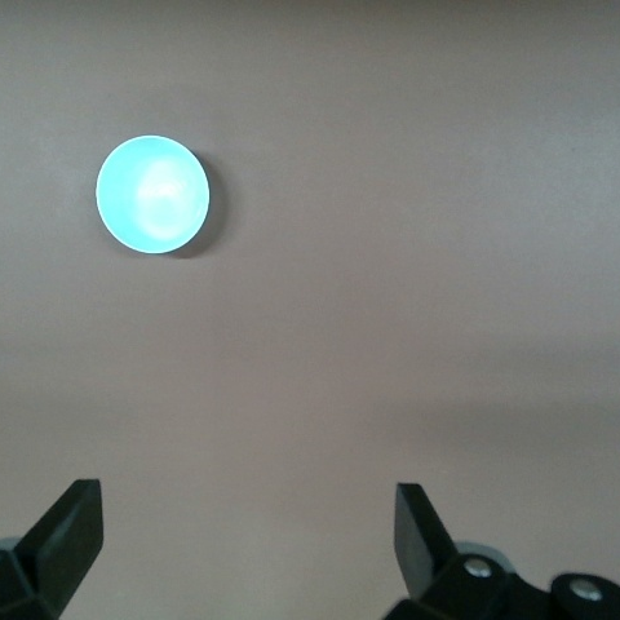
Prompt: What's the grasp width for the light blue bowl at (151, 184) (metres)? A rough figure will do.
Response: 0.12 metres

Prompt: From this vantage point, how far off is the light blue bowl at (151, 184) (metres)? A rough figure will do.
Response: 0.55 metres

